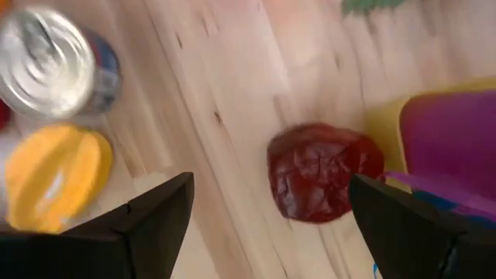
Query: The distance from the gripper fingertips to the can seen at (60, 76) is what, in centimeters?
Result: 19.1 cm.
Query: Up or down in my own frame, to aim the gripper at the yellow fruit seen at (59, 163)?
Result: Down.
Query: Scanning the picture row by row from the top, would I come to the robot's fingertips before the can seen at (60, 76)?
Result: No.
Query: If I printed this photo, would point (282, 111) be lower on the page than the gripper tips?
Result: No.
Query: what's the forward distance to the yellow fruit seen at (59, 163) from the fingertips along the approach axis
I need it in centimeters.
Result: 8.5 cm.
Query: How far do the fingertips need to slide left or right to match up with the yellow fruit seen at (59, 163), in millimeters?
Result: Left 161 mm.
